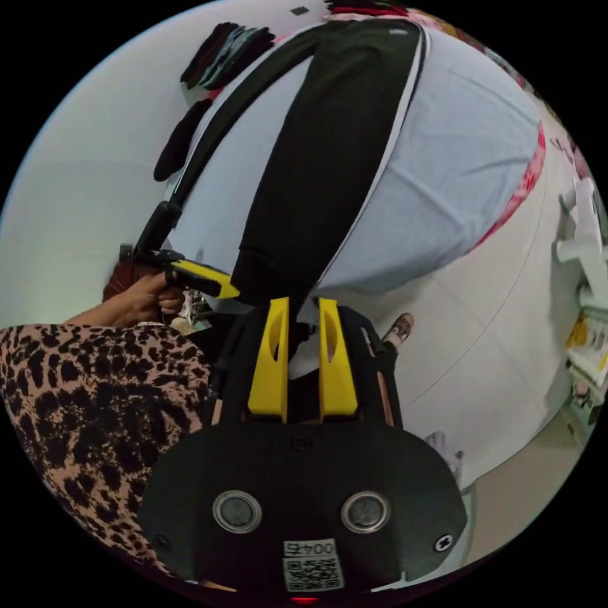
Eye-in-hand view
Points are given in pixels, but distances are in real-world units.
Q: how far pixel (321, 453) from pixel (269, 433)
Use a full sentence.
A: The vector from pixel (321, 453) to pixel (269, 433) has a length of 0.7 inches.
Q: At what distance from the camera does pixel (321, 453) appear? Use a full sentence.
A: Relative to the camera, pixel (321, 453) sits at a depth of 1.6 inches.
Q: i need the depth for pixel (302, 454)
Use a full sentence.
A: The depth at pixel (302, 454) is 1.6 inches.
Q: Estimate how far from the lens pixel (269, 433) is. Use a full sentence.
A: Pixel (269, 433) appears at a camera distance of 1.8 inches.
